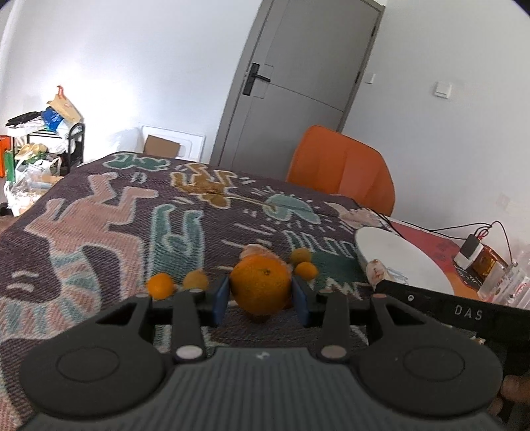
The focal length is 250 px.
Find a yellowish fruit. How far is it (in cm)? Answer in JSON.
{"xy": [195, 278], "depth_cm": 21.6}
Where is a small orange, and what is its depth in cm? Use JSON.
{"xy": [159, 284], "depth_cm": 19.9}
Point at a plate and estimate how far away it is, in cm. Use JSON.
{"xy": [411, 267], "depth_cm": 39.6}
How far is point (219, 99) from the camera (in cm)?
151.3
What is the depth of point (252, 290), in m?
0.13
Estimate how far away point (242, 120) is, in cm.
161.9
